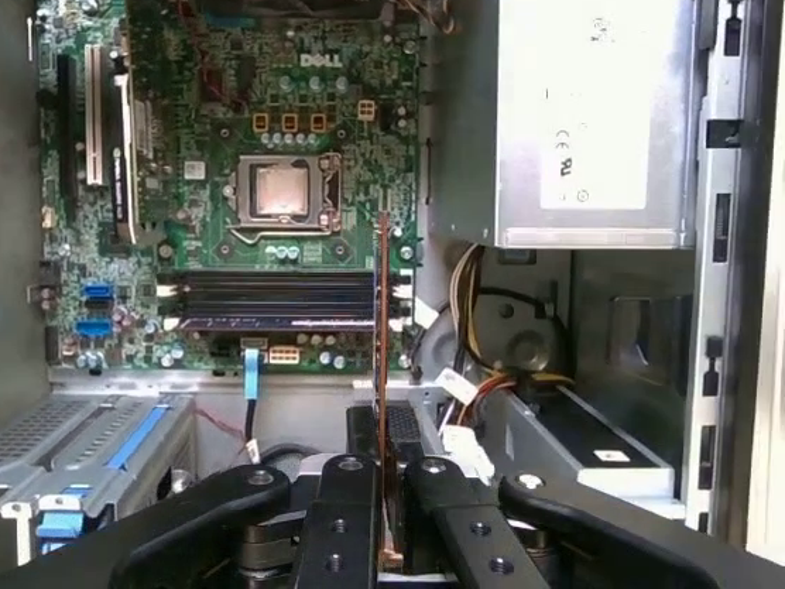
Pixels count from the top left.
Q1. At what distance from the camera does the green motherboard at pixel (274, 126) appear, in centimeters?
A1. 35.8 cm from the camera.

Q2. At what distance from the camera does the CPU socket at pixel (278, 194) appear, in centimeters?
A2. 35.7 cm from the camera.

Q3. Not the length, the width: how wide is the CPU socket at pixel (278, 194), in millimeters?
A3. 50 mm or so.

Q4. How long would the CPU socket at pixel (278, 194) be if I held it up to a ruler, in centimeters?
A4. It measures roughly 7.2 cm.

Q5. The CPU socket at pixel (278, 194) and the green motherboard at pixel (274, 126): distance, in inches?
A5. About 1.7 in, straight-line.

